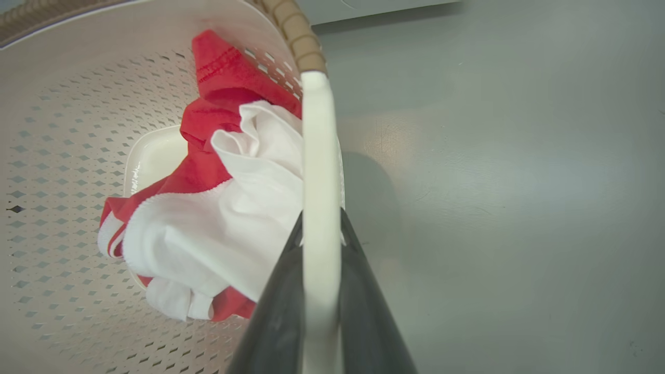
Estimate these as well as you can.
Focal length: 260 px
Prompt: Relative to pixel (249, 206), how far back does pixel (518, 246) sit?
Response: About 5.7 centimetres further away.

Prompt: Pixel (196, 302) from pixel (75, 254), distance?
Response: Just about 12.5 centimetres.

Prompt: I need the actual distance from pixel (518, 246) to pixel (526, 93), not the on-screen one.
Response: 11.2 centimetres

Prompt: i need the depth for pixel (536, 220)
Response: Roughly 17.8 centimetres from the viewpoint.

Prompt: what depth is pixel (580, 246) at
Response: That's 17.0 centimetres.

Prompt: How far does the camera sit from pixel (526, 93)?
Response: Its depth is about 18.1 centimetres.

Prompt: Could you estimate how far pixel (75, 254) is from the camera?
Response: 20.7 centimetres.

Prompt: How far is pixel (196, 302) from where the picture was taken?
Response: Around 18.3 centimetres.

